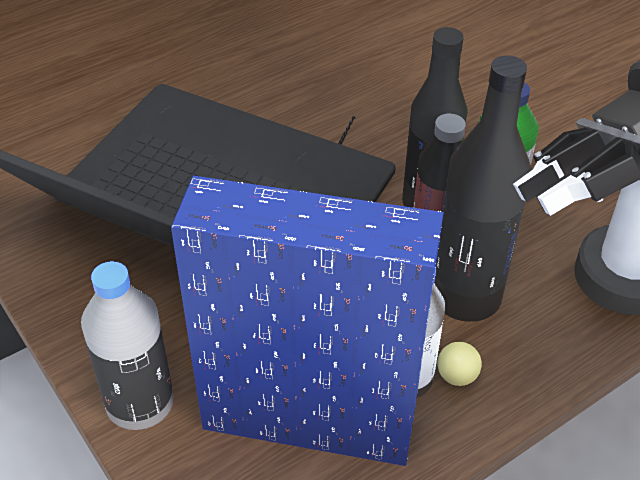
nearer to lens (the box at [306, 314] / the ball at [459, 363]) ... the box
the spot at pixel [101, 345] depth value ... 0.817 m
spatial distance the ball at [459, 363] to the box at [306, 314] ... 0.230 m
measured depth of the spot at pixel [231, 358] ... 0.815 m
distance camera to the bottle at [484, 201] ... 0.873 m
point-to-point distance the spot at pixel [586, 123]–the bottle at [484, 201] ... 0.238 m
which farther the spot at pixel [586, 123] or the spot at pixel [137, 73] ... the spot at pixel [137, 73]
